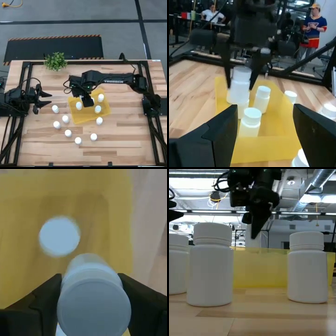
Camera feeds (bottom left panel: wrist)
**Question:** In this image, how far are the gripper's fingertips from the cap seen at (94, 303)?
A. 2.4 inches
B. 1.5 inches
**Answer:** B

